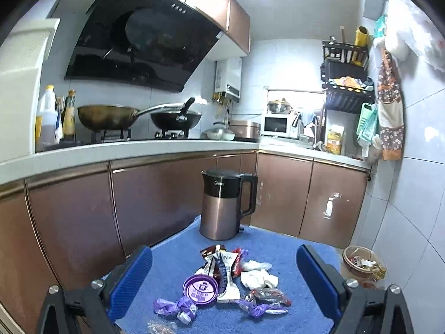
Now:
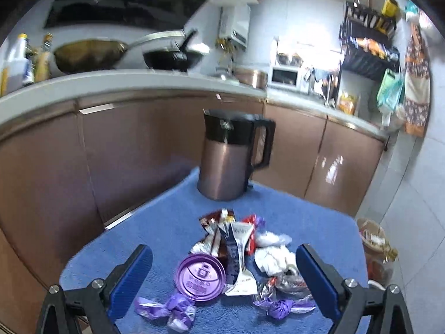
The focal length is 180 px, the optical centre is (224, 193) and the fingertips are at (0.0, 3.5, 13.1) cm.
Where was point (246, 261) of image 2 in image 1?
[235, 280]
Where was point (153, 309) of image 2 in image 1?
[167, 306]
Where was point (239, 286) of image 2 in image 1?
[227, 294]
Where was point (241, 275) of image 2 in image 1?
[228, 287]
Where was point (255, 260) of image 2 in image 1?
[241, 279]
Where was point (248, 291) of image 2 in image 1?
[234, 297]
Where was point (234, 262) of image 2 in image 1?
[224, 278]
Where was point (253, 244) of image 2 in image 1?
[239, 269]
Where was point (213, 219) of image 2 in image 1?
[211, 251]
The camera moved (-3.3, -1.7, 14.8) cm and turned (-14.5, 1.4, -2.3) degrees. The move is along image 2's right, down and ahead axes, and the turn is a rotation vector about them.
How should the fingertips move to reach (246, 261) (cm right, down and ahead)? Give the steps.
Match in image 1: (235, 280)
Lens distortion: too large to triangulate
Estimated depth ≈ 33.5 cm
Right of the camera ≈ 4.4 cm
Down from the camera ≈ 13.3 cm
From the fingertips = (right, down, depth) - fingertips = (4.4, 13.3, 33.5) - (0.0, 3.5, 13.1) = (4.4, 9.8, 20.4) cm
Would closing now pinch that exact spot? no
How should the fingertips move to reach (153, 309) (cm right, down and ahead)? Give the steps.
Match in image 1: (167, 306)
Lens distortion: noticeable, but triangulation still works here
Corrected for the turn = (167, 306) rotated by (14.5, -1.4, 2.3) degrees = (166, 249)
Disparity in y = 249 - 309 = -60 px
Pixels from centre = 249 - 193 = 56 px
Depth = (focal length · move down - pixels from centre · move ahead) / disparity = (180 · (-1.7) - 56 · 14.8) / (-60) = (-306 - 828.8) / (-60) = -1134.8 / (-60) = 18.9 cm
Right of the camera ≈ -9.5 cm
Down from the camera ≈ 15.3 cm
From the fingertips = (right, down, depth) - fingertips = (-9.5, 15.3, 18.9) - (0.0, 3.5, 13.1) = (-9.5, 11.8, 5.8) cm
Would closing now pinch that exact spot? no
